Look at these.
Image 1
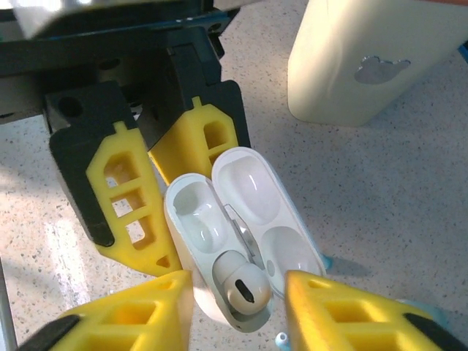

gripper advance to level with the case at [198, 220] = 0.8 inches
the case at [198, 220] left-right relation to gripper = left
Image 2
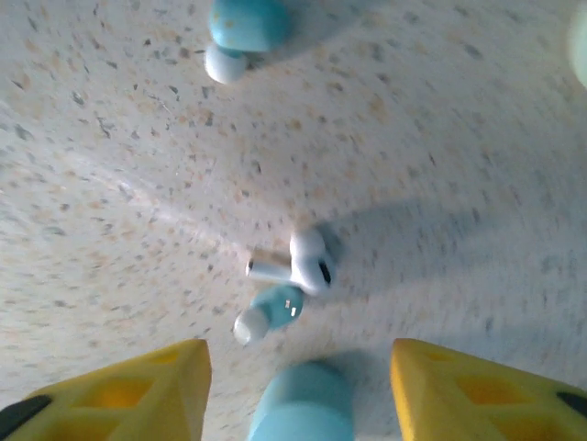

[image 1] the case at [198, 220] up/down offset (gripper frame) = up: 0.5 inches
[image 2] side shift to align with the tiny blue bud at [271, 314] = left: 0.4 inches
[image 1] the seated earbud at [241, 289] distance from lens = 3.6 inches
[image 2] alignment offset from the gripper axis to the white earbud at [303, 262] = right: 0.1 inches; up: 0.2 inches
